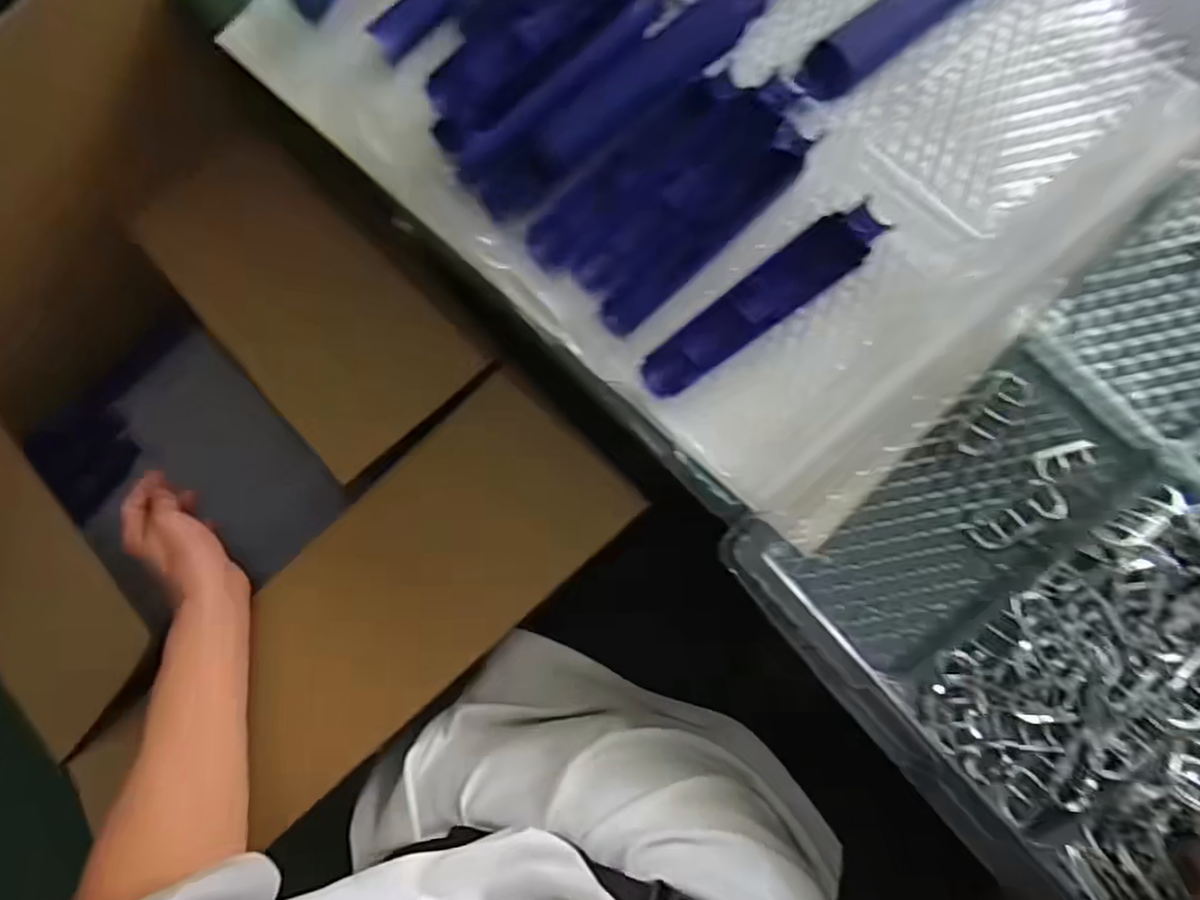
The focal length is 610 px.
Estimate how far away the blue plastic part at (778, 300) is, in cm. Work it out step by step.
Edge pixels: (645, 383), (873, 218)
Physical size ≈ 17.4 cm
Apparent size = √((873 - 645)² + (383 - 218)²) = 281 px
Depth = focal length · physical size / apparent size = 610 · 17.4 / 281 = 37.8 cm
